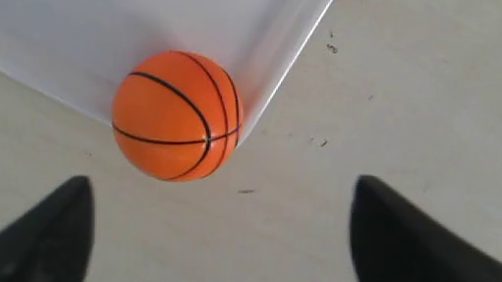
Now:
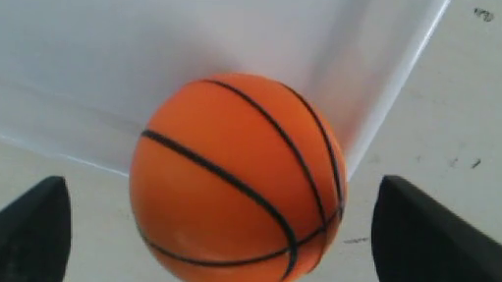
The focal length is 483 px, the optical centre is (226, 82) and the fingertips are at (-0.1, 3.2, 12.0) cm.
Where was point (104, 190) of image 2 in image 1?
[75, 131]
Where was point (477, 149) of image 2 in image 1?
[325, 134]
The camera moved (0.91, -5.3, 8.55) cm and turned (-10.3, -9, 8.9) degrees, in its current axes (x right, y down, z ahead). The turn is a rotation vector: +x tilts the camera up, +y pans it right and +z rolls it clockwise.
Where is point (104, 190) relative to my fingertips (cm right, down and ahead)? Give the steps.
Match in image 1: (75, 131)
Lens distortion: small
Corrected for the turn = (75, 131) rotated by (10.3, 9, -8.9) degrees = (158, 60)
Parallax in y = 60 − 190 = -130 px
Pixels from centre = 60 − 82 = -22 px
Depth = (focal length × move down − pixels from centre × move ahead) ÷ parallax = (483 × (-5.3) − (-22) × 8.55) ÷ (-130) = (-2559.9 − (-188.1)) ÷ (-130) = -2371.8 ÷ (-130) = 18.2 cm
Right of the camera = (x − centre x) × depth ÷ focal length = (104 − 226) × 18.2 ÷ 483 = -4.6 cm
Down from the camera = (y − centre y) × depth ÷ focal length = (190 − 82) × 18.2 ÷ 483 = 4.1 cm
Offset = (right, down, depth) − fingertips = (-4.6, 4.1, 18.2) − (-0.1, 3.2, 12.0) = (-4.5, 0.9, 6.2) cm
Between the fingers? no
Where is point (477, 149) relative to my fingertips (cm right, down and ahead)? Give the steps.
Match in image 1: (325, 134)
Lens distortion: small
Corrected for the turn = (325, 134) rotated by (10.3, 9, -8.9) degrees = (408, 25)
Parallax in y = 25 − 149 = -124 px
Pixels from centre = 25 − 82 = -57 px
Depth = (focal length × move down − pixels from centre × move ahead) ÷ parallax = (483 × (-5.3) − (-57) × 8.55) ÷ (-124) = (-2559.9 − (-487.35)) ÷ (-124) = -2072.55 ÷ (-124) = 16.7 cm
Right of the camera = (x − centre x) × depth ÷ focal length = (477 − 226) × 16.7 ÷ 483 = 8.7 cm
Down from the camera = (y − centre y) × depth ÷ focal length = (149 − 82) × 16.7 ÷ 483 = 2.3 cm
Offset = (right, down, depth) − fingertips = (8.7, 2.3, 16.7) − (-0.1, 3.2, 12.0) = (8.8, -0.9, 4.7) cm
Between the fingers? no
